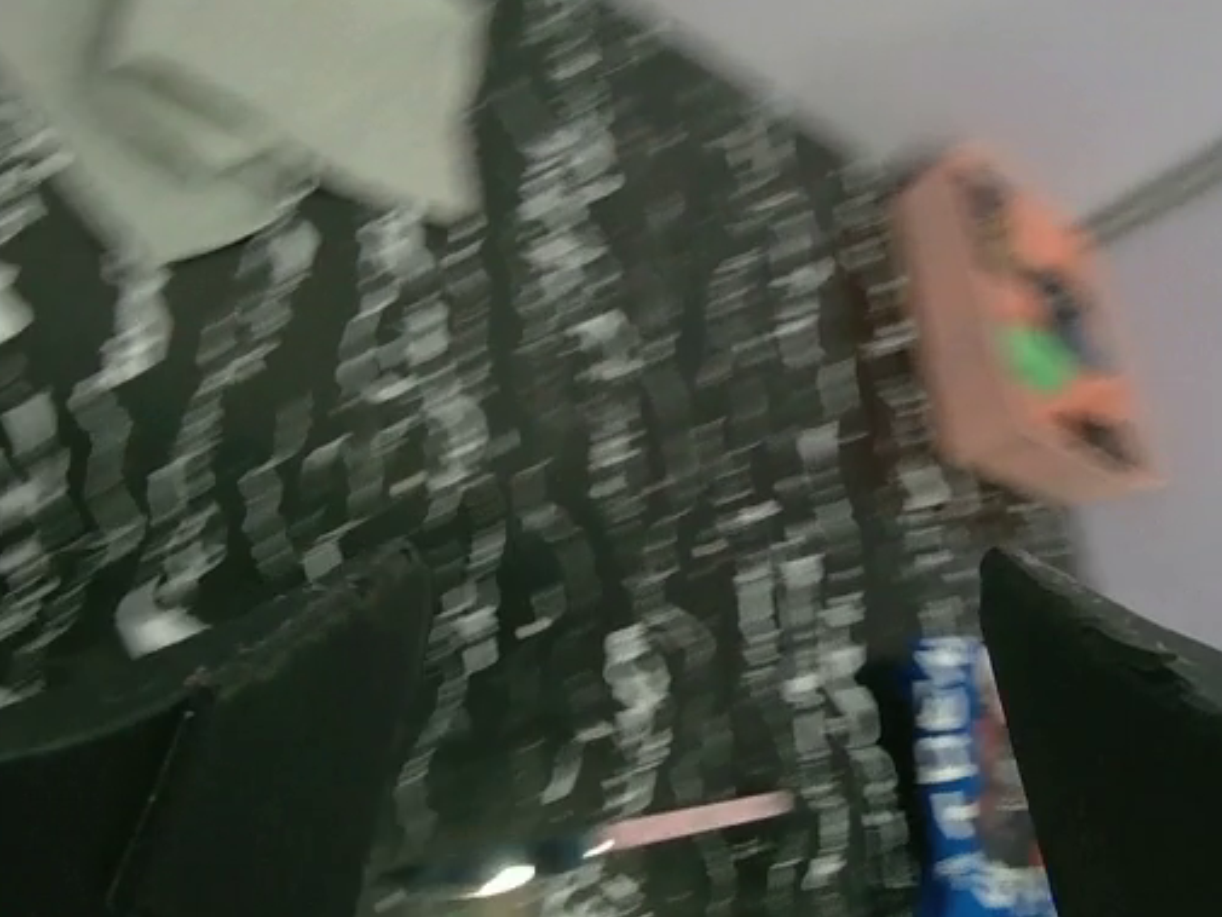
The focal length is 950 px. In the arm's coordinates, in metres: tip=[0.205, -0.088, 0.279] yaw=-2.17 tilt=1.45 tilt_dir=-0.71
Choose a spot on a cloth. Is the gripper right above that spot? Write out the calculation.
Cloth: pixel (226, 27)
Going straight down, the gripper lands at: (181, 803)
Offset right in the image ≈ -0.081 m (measured in the arm's xy plane; from this camera angle, the point appears right of the landing spot)
Offset up in the image ≈ 0.324 m
Image right, in the arm's axes = (cos(yaw), sin(yaw)) = (cos(-2.17), sin(-2.17)) = (-0.564, -0.826)
Image up, in the arm's axes = (-sin(yaw), cos(yaw)) = (0.826, -0.564)
Move = offset right * image right + offset up * image up = -0.081 * (-0.564, -0.826) + 0.324 * (0.826, -0.564) = (0.313, -0.116) m
New position = tip + move = (0.205, -0.088) + (0.313, -0.116) = (0.518, -0.204) m
Distance to move = sqrt(0.313^2 + (-0.116)^2) = 0.334 m
Lined up (within 0.02 m)? 0.334 >= 0.02, so no
